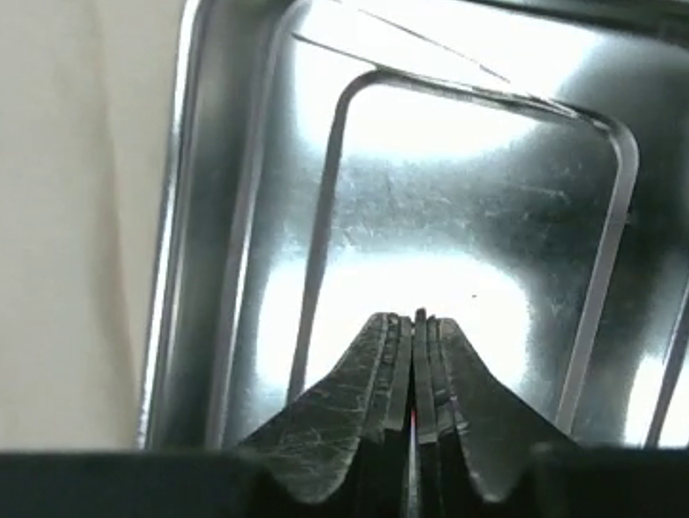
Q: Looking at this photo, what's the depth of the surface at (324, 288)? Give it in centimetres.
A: 25.0 centimetres
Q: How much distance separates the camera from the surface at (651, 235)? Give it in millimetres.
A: 216 millimetres
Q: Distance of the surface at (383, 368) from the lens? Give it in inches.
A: 4.3 inches
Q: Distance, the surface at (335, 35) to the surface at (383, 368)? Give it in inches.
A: 5.7 inches
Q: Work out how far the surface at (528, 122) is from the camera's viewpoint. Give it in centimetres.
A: 21.8 centimetres
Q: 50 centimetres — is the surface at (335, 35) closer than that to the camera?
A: Yes
